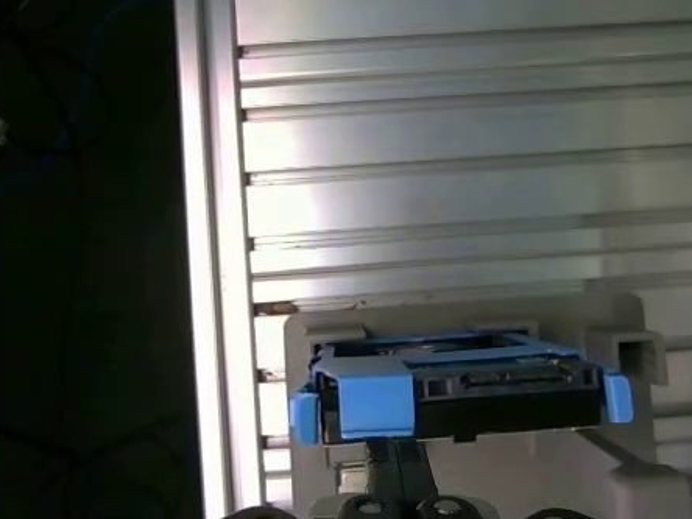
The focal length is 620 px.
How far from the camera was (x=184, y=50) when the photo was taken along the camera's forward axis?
37.5cm

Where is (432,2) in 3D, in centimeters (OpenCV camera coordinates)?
(5.4, -16.1, 37.8)

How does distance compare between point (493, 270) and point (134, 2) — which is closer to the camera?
point (493, 270)

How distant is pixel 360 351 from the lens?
0.315m

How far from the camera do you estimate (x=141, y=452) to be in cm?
119.3

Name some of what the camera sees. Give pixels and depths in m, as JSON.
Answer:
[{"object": "grey holder", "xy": [635, 473], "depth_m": 0.236}, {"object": "ribbed table", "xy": [480, 84], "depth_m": 0.377}, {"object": "disk", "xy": [454, 396], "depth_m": 0.220}]

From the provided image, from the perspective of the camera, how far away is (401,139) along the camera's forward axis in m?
0.377

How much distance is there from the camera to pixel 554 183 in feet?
1.238

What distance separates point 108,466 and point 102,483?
3.5 centimetres

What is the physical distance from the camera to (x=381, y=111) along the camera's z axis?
14.84 inches

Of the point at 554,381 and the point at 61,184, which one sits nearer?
the point at 554,381

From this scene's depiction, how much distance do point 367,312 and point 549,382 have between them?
164mm

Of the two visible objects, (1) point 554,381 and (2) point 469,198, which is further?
(2) point 469,198

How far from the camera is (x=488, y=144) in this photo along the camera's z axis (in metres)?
0.377

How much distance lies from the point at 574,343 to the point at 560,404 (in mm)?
157

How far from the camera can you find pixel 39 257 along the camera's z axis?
3.887 ft

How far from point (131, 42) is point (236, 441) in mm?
1036

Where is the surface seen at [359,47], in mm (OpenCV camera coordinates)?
(8, -132, 377)
